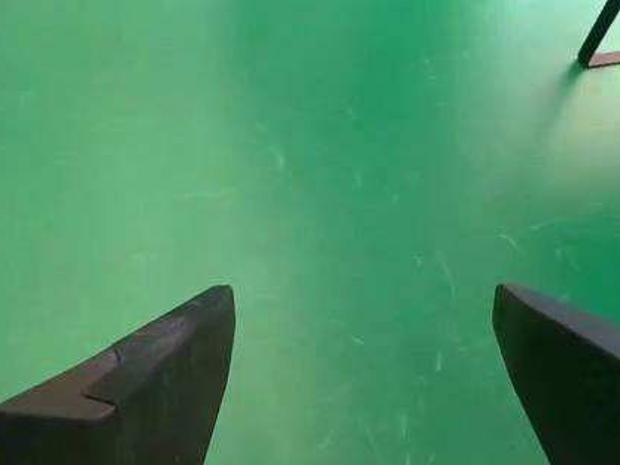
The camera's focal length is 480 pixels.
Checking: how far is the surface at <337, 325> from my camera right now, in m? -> 0.216 m
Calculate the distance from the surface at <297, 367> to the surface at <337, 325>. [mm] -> 26 mm
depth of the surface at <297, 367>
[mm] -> 205 mm
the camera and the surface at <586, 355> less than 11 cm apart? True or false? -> true
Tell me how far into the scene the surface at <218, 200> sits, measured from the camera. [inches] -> 9.9 in
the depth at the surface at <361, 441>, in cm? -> 19.0 cm
